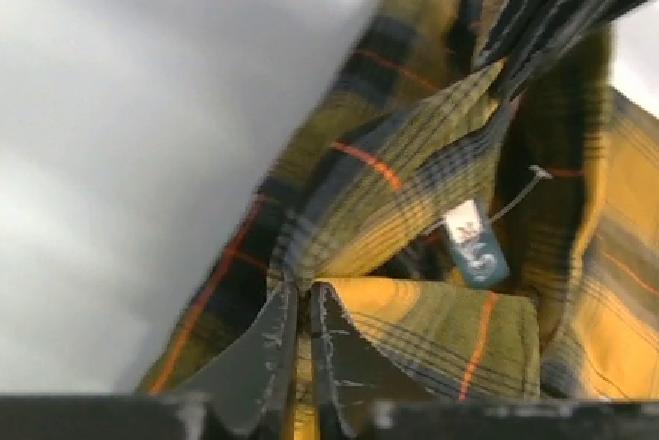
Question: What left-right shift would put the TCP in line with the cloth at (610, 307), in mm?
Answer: right by 136

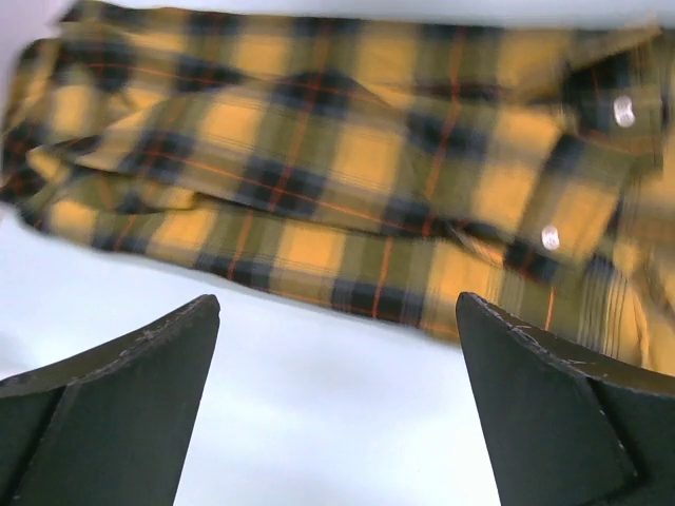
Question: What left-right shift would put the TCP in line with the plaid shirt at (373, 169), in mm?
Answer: right by 32

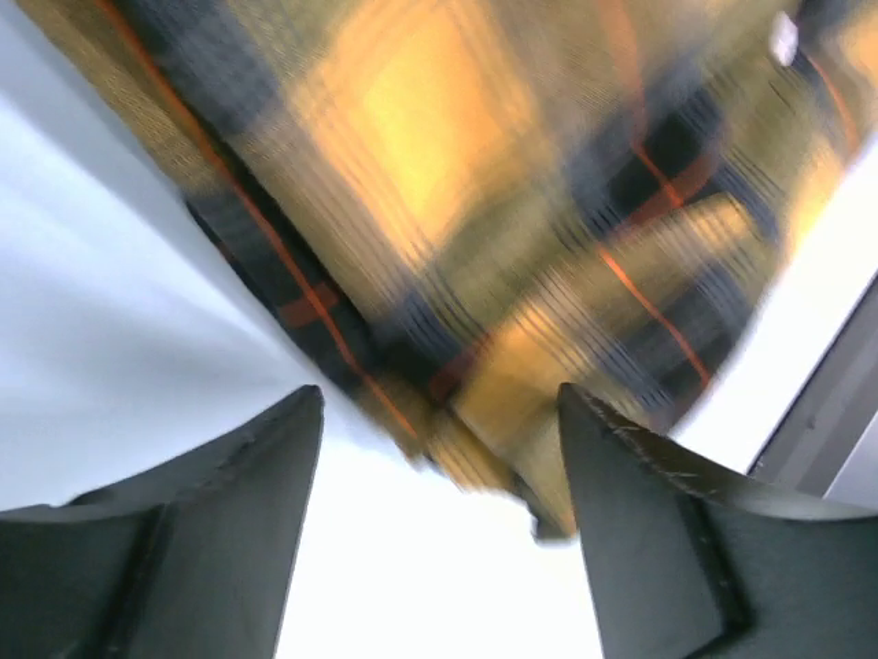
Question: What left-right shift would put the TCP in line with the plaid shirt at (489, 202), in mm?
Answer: right by 16

